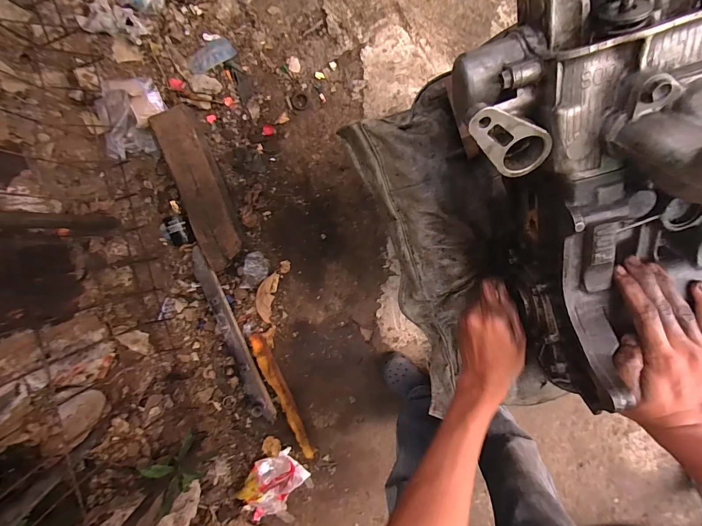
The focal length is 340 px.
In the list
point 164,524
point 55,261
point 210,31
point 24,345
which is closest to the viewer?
point 24,345

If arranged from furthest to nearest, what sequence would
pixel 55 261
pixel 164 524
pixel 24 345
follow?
1. pixel 164 524
2. pixel 55 261
3. pixel 24 345

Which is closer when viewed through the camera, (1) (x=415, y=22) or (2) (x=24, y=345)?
(2) (x=24, y=345)

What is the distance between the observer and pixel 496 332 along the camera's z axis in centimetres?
37.9

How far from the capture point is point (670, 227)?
301 mm

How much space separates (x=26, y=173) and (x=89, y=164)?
0.18 metres

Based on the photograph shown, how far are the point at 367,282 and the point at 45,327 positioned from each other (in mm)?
768

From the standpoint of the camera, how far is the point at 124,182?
93.2 cm

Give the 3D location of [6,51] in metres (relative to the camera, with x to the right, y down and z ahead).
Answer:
(-0.814, -0.501, 0.811)

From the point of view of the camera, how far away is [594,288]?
326mm

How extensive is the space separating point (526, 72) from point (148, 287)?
1.03 meters

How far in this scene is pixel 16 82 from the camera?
75.9 cm

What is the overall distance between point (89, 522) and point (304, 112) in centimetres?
120.1

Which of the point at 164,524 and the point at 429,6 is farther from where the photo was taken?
the point at 429,6

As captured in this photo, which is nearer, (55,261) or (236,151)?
(55,261)

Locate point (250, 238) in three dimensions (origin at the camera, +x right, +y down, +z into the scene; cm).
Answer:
(-30.1, -7.5, 102.7)

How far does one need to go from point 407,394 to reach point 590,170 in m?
0.88

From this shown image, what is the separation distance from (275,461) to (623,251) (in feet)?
3.52

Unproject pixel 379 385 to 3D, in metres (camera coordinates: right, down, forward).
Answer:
(0.091, 0.388, 1.081)

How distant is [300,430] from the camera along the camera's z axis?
3.344ft

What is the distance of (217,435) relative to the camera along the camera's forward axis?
104.0 centimetres

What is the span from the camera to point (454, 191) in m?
0.48

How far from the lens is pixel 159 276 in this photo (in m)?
0.99
